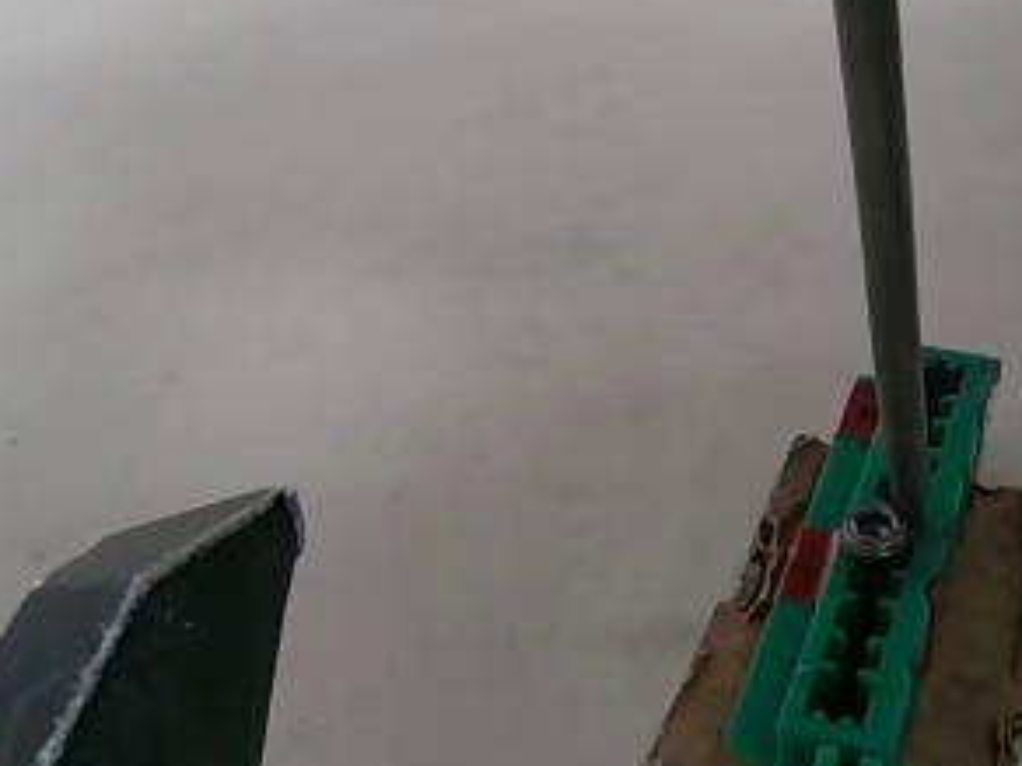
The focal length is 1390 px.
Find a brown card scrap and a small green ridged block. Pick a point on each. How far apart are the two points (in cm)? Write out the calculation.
Brown card scrap: at (992, 596), depth ≈ 11.6 cm
Small green ridged block: at (827, 697), depth ≈ 10.1 cm
Difference across the image ≈ 1.7 cm
Depth difference = 11.6 − 10.1 = 1.5 cm
Distance = √(difference across the image² + depth difference²) = √(1.7² + 1.5²) = 2.3 cm
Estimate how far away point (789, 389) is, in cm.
14.1
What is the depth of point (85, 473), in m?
0.141
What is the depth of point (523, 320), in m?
0.152
